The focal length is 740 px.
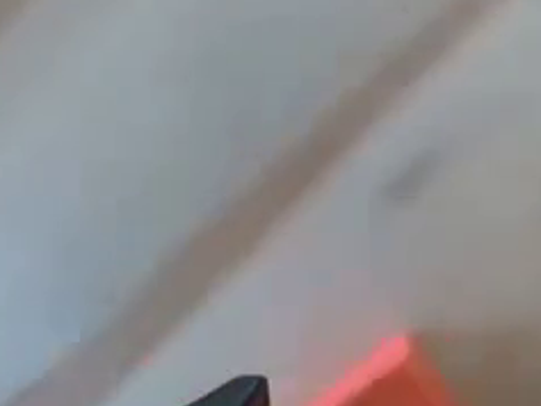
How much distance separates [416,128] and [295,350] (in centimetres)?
4.7

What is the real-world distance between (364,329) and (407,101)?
0.043 metres

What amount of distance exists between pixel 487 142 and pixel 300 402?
2.37 inches

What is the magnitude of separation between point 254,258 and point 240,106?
0.028 m

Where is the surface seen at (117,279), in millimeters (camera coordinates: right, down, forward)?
(-28, 15, 146)

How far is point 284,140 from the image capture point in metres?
0.141

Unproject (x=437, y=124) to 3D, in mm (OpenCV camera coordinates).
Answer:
(31, -15, 136)

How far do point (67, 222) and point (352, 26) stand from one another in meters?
0.064

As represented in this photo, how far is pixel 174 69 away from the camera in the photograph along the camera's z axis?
145 mm

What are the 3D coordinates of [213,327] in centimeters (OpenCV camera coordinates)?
(-1.0, 2.4, 14.2)

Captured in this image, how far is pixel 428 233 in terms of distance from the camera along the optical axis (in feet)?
0.445

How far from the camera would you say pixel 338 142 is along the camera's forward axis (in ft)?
0.457

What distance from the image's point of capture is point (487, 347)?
0.133 m

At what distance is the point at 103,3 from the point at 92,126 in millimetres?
22

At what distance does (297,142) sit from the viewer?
14.1 cm

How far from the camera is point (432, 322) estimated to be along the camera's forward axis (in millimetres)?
135

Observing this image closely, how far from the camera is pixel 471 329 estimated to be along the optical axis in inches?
5.26

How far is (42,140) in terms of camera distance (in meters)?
0.149
